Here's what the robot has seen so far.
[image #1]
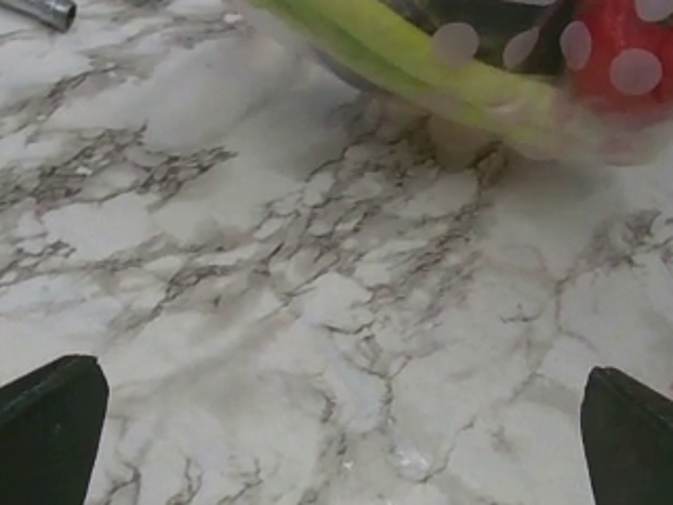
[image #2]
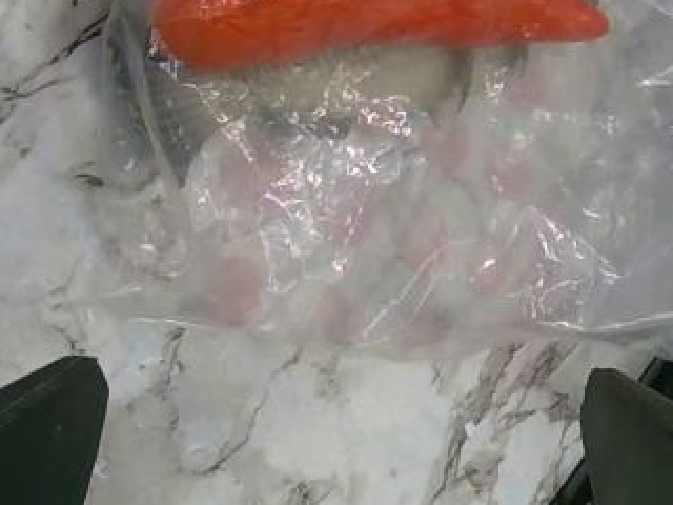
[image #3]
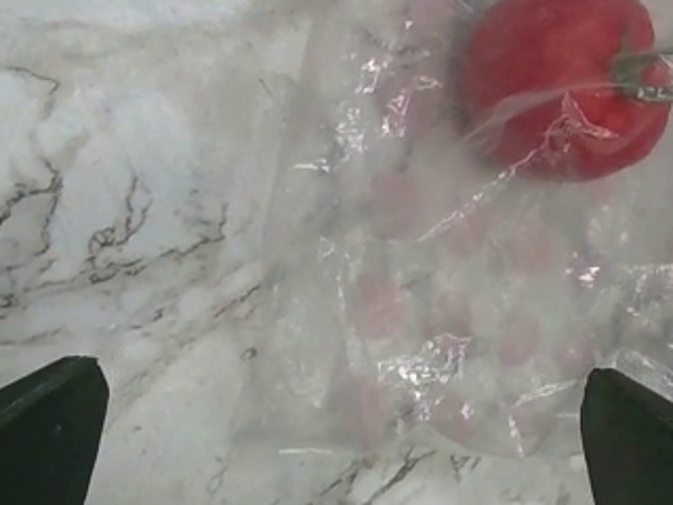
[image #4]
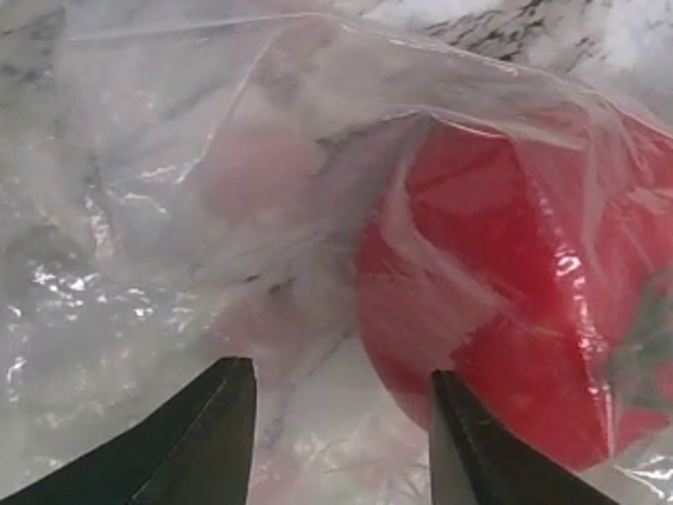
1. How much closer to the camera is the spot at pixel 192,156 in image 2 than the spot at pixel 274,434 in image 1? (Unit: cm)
16.1cm
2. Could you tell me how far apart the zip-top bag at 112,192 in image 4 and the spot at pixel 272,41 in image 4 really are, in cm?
4.3cm
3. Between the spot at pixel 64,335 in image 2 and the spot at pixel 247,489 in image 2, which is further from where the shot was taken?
The spot at pixel 247,489 in image 2
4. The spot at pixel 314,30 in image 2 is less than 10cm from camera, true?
No
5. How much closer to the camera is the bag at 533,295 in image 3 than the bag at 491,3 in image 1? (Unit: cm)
6.7cm
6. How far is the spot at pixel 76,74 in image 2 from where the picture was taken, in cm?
22.2cm
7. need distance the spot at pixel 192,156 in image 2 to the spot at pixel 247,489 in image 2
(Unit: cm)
10.8cm
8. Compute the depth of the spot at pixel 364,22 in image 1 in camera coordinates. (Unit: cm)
42.5cm
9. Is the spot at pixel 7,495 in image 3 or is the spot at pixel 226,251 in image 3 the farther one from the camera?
The spot at pixel 226,251 in image 3
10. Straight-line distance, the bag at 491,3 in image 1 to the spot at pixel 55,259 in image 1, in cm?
26.4cm
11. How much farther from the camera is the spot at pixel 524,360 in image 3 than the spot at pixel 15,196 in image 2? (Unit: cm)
14.9cm
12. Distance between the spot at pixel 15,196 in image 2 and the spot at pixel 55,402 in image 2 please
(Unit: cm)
10.2cm
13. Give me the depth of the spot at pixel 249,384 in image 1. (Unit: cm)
41.7cm
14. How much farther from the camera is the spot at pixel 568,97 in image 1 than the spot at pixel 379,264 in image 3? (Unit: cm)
14.7cm
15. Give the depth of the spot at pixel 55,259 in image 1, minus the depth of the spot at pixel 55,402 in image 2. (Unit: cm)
30.7cm
